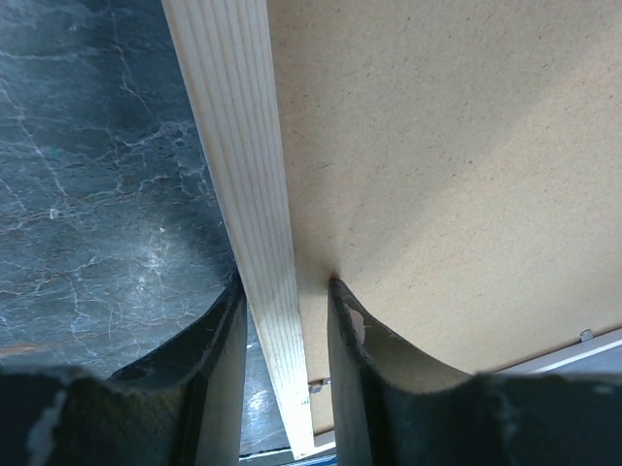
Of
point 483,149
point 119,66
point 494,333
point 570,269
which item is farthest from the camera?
point 494,333

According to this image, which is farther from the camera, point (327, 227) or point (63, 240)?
point (327, 227)

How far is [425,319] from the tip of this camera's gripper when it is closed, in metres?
0.086

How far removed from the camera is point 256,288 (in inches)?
5.39

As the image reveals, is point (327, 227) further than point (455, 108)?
Yes

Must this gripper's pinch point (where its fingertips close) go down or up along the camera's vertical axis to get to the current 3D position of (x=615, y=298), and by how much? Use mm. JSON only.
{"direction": "down", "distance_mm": 22}

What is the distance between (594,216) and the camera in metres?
0.176

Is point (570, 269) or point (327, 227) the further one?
point (570, 269)

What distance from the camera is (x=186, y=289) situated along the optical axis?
5.53 inches

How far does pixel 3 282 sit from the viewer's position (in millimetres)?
111

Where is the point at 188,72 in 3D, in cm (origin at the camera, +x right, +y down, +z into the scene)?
(-2.4, -3.2, 8.1)

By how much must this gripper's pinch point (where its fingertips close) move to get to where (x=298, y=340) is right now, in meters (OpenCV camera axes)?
(0.003, 0.025, 0.022)

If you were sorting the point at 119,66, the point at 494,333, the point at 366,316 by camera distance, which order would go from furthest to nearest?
1. the point at 494,333
2. the point at 366,316
3. the point at 119,66

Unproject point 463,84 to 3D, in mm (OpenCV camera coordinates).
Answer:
(38, -37, 107)

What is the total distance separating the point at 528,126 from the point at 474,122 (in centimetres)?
1.9

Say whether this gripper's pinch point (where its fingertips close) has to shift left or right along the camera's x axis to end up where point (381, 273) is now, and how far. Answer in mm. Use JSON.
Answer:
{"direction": "right", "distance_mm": 35}

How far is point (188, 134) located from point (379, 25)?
0.049 meters

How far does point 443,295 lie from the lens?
0.190 metres

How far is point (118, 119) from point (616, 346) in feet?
1.248

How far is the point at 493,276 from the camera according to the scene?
0.189 m

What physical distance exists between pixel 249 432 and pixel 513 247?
0.197 meters

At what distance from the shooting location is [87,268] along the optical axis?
0.118 m

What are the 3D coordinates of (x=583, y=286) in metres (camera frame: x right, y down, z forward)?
(0.149, 0.029, 0.234)

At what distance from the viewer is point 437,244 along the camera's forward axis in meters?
0.157

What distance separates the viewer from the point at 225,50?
8.1cm

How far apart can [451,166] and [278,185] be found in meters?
0.054
